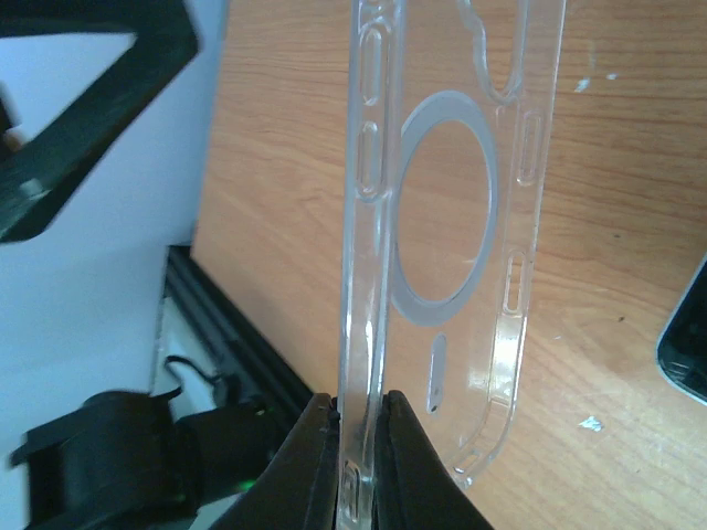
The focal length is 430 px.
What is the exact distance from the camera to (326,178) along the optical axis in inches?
11.39

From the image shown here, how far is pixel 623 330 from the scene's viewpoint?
0.499ft

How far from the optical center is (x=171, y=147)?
0.51 metres

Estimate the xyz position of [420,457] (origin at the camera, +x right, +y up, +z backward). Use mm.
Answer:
(10, -29, -65)

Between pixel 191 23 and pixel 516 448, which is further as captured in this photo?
pixel 516 448

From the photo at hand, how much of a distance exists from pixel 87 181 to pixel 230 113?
0.19 m

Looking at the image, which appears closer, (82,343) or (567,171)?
(567,171)

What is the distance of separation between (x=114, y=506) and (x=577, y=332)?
24.3cm

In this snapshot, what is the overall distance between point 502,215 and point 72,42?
447mm

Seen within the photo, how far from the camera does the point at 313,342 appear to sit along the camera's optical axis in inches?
11.94

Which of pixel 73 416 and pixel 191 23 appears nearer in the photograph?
pixel 191 23

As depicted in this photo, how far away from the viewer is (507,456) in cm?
18.8

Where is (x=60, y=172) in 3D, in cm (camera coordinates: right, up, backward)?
(-7.5, 2.3, -11.0)

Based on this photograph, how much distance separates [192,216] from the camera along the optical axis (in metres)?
0.55

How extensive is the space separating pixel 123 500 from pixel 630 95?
11.76 inches

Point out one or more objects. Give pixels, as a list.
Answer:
- clear phone case (442, 221)

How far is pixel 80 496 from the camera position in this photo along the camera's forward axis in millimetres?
227

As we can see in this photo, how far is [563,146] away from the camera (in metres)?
0.17
